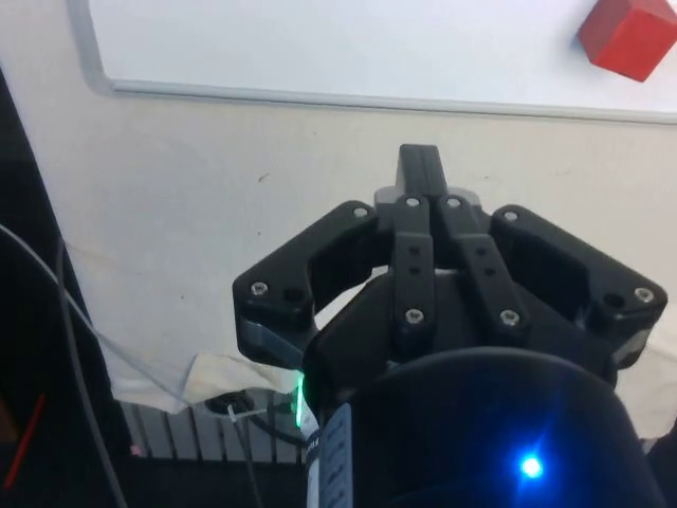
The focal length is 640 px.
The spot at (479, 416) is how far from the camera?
The camera is 10.8 cm from the spot at (479, 416).

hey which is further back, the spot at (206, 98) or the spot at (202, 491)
The spot at (202, 491), it's more distant.

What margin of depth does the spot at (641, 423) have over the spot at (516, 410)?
84.1 cm, approximately.

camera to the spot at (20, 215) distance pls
The camera is 81.5 cm from the spot at (20, 215).

